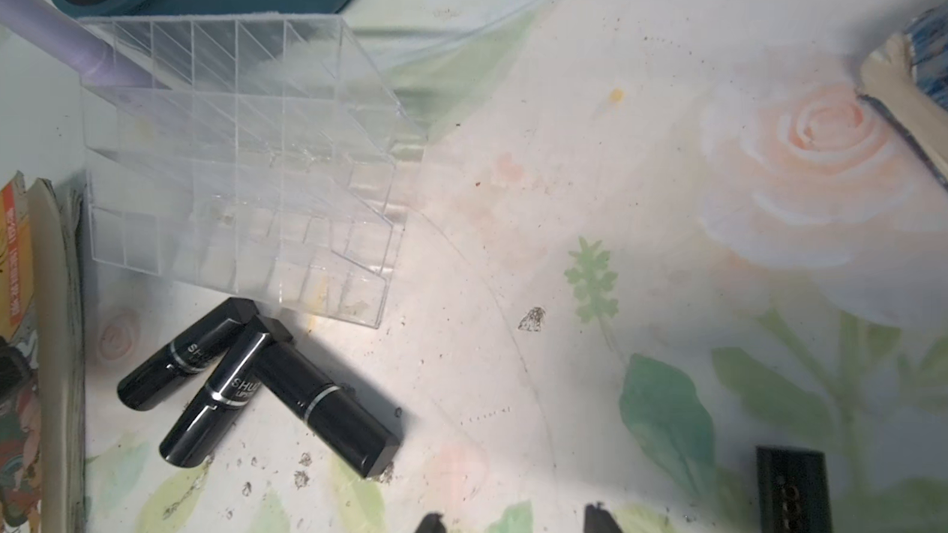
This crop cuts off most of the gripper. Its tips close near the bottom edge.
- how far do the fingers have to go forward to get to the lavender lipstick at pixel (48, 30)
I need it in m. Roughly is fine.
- About 0.12m.
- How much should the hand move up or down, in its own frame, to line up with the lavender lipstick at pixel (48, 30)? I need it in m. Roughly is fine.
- Up: 0.10m.
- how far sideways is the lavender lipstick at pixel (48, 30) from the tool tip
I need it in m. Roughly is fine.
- Left: 0.18m.
